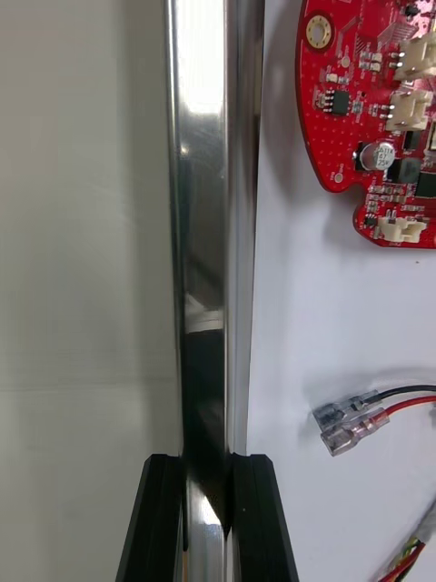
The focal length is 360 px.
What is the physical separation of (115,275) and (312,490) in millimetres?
117

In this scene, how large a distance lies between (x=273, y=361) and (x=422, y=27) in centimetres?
10.6

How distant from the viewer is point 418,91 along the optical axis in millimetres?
100

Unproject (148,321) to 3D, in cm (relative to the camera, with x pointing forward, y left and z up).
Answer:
(11.7, 2.0, -1.0)

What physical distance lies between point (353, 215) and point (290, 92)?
0.042m

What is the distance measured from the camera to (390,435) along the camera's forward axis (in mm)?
141

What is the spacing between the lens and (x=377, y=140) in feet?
0.340

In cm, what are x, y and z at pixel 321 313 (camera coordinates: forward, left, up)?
(12.2, -3.8, -0.8)

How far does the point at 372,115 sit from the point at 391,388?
0.314ft

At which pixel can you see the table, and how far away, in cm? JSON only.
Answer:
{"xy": [82, 273], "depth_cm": 11.1}

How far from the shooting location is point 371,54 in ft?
0.315

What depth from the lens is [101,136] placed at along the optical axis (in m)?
0.100

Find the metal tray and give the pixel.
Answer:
(204, 227)

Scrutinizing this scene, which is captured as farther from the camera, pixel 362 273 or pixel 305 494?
pixel 305 494

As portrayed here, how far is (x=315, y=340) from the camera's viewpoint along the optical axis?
12.5cm

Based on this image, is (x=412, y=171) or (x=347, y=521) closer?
(x=412, y=171)

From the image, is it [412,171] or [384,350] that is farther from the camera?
[384,350]

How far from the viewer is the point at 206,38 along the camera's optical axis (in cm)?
6.2

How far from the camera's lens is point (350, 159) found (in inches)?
4.07
